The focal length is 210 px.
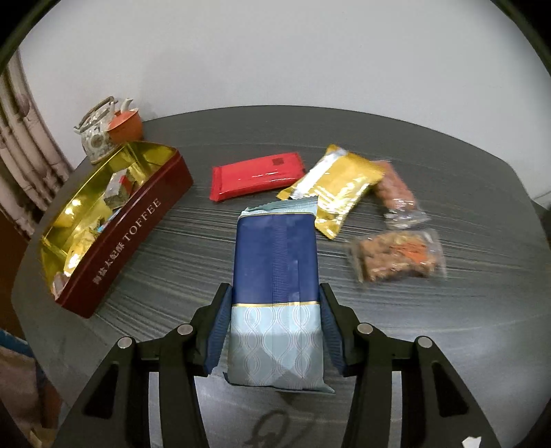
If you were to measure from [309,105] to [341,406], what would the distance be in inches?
18.39

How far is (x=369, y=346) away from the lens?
65mm

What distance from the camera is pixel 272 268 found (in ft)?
0.396

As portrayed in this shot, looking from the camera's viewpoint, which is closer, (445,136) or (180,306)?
(180,306)

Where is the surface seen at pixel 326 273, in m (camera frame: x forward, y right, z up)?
(0.182, 0.045, -0.035)

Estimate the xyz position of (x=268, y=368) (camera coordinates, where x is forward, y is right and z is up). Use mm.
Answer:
(93, -4, -68)

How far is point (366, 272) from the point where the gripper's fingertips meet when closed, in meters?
0.080

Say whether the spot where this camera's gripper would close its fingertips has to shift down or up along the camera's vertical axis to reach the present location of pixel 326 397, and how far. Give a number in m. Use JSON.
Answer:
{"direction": "down", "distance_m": 0.088}

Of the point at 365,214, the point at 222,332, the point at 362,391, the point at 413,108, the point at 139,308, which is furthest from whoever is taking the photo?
the point at 413,108

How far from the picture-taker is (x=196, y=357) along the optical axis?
0.065 meters

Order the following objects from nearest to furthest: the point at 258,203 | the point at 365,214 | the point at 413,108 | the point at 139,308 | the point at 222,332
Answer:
1. the point at 222,332
2. the point at 139,308
3. the point at 365,214
4. the point at 258,203
5. the point at 413,108

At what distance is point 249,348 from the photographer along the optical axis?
0.099 meters

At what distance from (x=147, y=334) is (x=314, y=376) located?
0.521 feet

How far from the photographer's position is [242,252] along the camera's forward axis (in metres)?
0.128

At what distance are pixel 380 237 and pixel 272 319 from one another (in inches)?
4.80

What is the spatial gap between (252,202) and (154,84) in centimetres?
43.8

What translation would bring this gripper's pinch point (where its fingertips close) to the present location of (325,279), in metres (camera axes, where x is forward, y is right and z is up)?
(0.049, 0.042, -0.003)

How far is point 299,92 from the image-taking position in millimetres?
353

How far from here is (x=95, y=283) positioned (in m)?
0.169

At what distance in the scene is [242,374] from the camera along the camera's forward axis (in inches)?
3.63

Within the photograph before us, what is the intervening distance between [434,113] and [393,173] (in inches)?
10.53

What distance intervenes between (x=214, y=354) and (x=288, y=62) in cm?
43.4

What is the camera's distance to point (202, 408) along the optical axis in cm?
12.1

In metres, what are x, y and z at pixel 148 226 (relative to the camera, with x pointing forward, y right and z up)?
(0.220, -0.150, 0.009)

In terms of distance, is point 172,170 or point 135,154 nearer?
point 172,170

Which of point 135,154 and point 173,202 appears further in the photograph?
point 135,154

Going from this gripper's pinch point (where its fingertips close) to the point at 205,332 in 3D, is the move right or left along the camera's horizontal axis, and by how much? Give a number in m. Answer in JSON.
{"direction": "left", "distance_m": 0.029}
